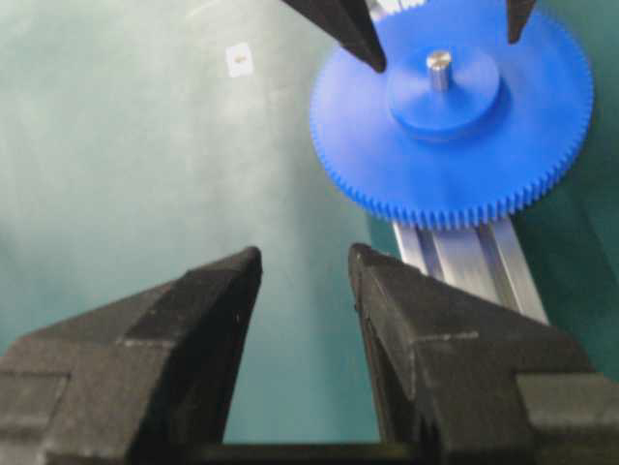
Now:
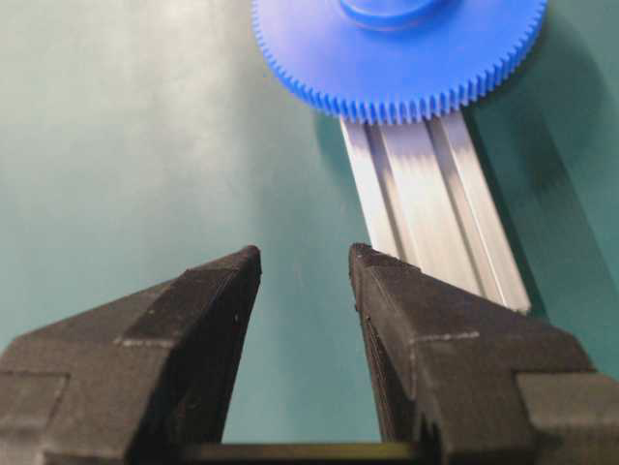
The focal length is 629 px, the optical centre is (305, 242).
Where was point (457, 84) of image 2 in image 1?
[504, 196]
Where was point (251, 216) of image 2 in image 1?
[305, 309]
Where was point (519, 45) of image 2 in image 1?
[564, 159]
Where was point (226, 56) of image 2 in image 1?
[282, 153]
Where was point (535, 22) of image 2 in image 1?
[579, 137]
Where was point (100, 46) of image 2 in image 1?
[164, 140]
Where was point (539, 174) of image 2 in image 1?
[585, 278]
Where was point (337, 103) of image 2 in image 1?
[389, 209]
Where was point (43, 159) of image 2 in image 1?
[110, 246]
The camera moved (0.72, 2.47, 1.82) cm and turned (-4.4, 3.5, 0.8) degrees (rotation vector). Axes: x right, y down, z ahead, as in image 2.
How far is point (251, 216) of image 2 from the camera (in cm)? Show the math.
In image 1: (305, 309)
Lens distortion: small
Without the rotation = (305, 309) rotated by (4.4, -3.5, -0.8) degrees = (267, 261)
Shift in y = 261 - 216 = 45 px
Pixels from centre = 261 - 242 = 19 px
Depth = (focal length × move down - pixels from centre × move ahead) / shift = (629 × 2.47 - 19 × 1.82) / 45 = (1553.63 - 34.58) / 45 = 1519.05 / 45 = 33.8 cm
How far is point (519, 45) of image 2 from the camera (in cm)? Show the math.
In image 1: (564, 159)
Lens distortion: small
Without the rotation = (564, 159) rotated by (4.4, -3.5, -0.8) degrees = (522, 108)
Shift in y = 108 - 45 = 63 px
Pixels from centre = 108 - 242 = -134 px
Depth = (focal length × move down - pixels from centre × move ahead) / shift = (629 × 2.47 - (-134) × 1.82) / 63 = (1553.63 - (-243.88)) / 63 = 1797.51 / 63 = 28.5 cm
